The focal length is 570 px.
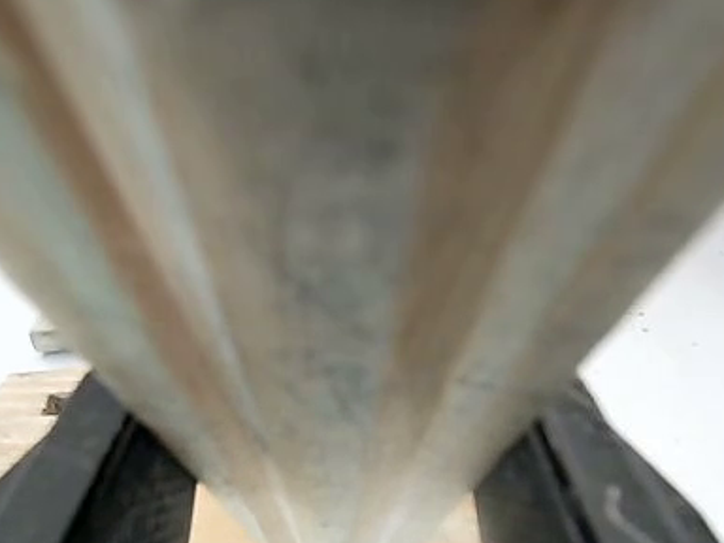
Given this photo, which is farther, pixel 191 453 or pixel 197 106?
pixel 191 453

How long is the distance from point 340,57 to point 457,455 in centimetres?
5.0

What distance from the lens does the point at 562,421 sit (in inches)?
2.60

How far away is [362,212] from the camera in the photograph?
0.044 m

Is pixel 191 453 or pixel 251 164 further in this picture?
pixel 191 453

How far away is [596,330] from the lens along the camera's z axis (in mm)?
56

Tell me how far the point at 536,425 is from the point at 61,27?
0.060 meters

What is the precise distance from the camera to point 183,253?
0.156 ft

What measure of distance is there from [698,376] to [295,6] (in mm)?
311

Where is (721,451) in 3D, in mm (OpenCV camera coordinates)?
(154, 78, 258)

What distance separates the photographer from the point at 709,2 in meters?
0.037

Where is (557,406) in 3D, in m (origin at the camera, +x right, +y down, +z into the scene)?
(0.022, 0.016, 0.067)

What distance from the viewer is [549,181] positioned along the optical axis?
4.4 centimetres

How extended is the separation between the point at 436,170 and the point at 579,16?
13 mm

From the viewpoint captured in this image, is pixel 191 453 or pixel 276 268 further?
pixel 191 453

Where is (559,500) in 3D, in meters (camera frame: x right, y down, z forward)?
(0.020, 0.024, 0.060)

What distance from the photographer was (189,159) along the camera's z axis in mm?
42

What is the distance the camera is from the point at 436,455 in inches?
2.70

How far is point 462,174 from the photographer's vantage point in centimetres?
4.3

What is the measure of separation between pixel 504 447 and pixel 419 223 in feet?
0.122
